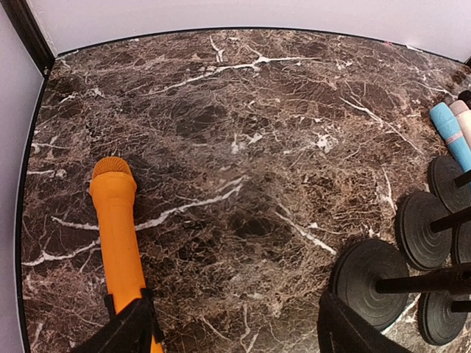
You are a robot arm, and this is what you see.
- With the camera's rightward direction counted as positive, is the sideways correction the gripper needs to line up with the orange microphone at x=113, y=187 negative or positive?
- negative
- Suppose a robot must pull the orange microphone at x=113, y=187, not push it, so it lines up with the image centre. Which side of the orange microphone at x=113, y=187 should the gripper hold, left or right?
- right
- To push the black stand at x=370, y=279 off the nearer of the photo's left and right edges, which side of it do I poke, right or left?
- left
